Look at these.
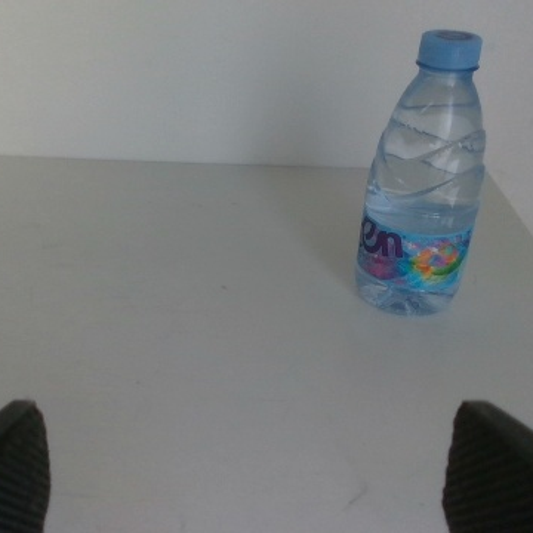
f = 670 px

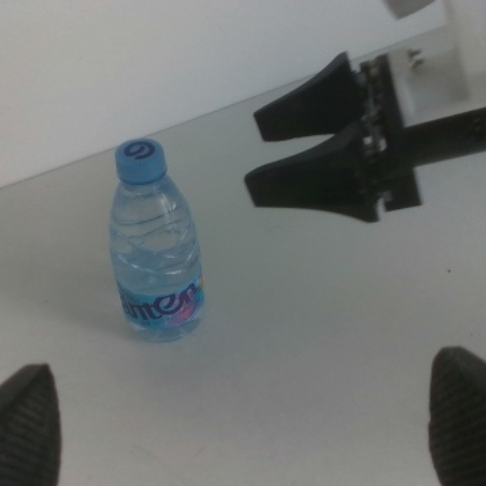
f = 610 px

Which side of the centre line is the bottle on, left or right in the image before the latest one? right
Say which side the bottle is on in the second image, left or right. left
